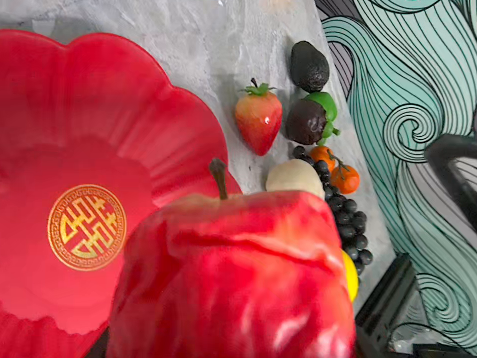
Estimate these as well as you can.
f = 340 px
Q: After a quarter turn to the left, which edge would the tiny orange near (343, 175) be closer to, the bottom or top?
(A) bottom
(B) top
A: (B)
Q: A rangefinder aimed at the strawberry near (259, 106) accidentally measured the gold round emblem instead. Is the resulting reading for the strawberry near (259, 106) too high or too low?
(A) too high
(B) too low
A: (B)
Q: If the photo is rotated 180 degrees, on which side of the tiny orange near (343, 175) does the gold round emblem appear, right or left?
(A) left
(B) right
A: (B)
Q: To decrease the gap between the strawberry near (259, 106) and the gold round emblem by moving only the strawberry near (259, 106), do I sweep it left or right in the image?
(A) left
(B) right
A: (A)
